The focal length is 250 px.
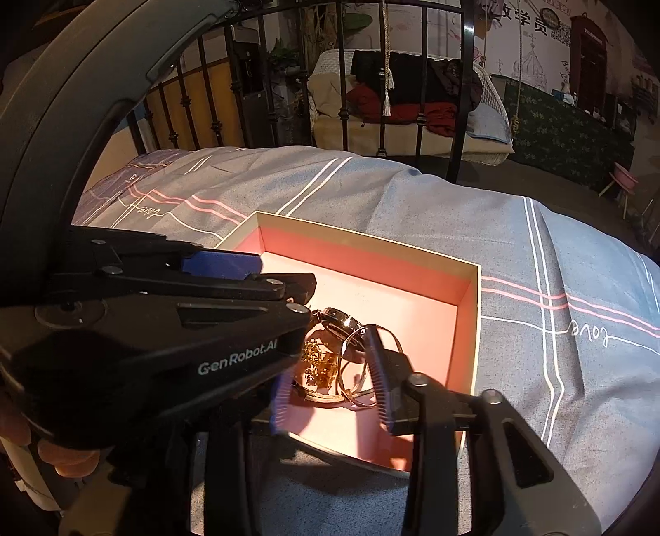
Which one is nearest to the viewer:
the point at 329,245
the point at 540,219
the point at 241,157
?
the point at 329,245

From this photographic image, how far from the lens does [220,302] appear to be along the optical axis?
0.07 m

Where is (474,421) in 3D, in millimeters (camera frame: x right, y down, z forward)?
(47, 50, 60)

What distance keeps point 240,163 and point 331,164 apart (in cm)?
16.5

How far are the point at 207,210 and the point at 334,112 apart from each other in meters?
1.17

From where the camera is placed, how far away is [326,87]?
1168 millimetres

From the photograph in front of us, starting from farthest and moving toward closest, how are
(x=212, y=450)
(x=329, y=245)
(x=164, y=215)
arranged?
(x=164, y=215), (x=329, y=245), (x=212, y=450)

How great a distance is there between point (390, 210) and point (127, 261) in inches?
10.26

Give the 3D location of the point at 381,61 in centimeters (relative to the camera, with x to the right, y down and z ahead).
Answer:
(28.2, -109.7, 101.0)

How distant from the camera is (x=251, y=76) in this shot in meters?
1.02

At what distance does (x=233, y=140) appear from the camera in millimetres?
768

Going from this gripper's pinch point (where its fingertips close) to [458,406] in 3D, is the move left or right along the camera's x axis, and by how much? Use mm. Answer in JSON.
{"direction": "right", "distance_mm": 41}

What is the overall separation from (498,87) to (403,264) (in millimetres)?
2242

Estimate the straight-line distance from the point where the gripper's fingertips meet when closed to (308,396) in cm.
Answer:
4.4

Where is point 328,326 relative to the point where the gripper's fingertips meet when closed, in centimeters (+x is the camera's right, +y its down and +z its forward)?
(-0.1, 0.3, 3.3)

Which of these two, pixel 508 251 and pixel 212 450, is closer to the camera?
pixel 212 450

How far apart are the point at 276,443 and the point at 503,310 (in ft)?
0.67

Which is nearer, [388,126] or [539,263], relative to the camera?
[539,263]

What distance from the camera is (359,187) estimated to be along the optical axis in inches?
12.50

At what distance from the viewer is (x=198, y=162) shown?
0.44 meters

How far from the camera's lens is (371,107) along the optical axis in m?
1.04

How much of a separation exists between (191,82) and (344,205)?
0.81 meters

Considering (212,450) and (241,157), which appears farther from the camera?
(241,157)

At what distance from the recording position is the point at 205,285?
0.07 m

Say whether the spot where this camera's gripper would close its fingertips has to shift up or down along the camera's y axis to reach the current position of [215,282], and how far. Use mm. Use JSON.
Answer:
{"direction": "up", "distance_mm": 31}

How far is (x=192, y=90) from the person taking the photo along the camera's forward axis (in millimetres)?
630

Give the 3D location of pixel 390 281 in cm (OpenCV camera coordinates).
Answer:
(5.2, 1.3, 21.1)
